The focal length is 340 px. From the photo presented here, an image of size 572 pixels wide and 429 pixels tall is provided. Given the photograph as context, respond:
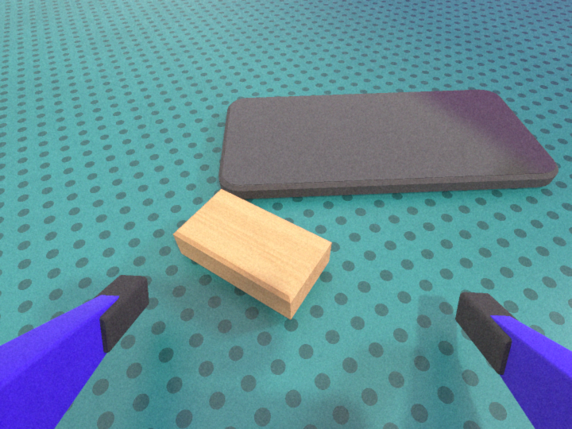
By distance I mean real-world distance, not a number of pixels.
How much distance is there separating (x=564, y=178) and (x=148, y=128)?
209 mm

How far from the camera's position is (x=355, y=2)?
1.012 feet

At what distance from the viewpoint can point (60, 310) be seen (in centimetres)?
11.8

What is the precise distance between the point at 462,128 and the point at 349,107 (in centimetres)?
5.8

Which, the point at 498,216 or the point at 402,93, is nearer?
the point at 498,216

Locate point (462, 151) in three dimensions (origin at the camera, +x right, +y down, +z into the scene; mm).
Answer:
(82, -29, 157)

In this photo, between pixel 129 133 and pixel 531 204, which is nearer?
pixel 531 204

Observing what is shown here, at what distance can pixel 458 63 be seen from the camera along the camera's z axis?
0.229 m

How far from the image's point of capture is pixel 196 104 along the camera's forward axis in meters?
0.202

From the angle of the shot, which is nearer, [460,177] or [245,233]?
[245,233]

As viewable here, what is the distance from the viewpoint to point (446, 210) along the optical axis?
0.144 metres

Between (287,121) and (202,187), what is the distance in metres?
0.056

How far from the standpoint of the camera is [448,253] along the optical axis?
13.1 centimetres

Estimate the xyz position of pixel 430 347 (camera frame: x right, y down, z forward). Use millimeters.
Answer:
(46, 42, 107)

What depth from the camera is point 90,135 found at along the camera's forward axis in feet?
0.603

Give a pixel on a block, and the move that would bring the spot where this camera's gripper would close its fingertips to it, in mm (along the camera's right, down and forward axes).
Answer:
[255, 251], offset (-15, -13, 12)

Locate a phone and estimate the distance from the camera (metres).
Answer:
(378,145), 0.161 metres

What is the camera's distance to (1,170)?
0.545 feet

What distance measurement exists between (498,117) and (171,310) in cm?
18.0
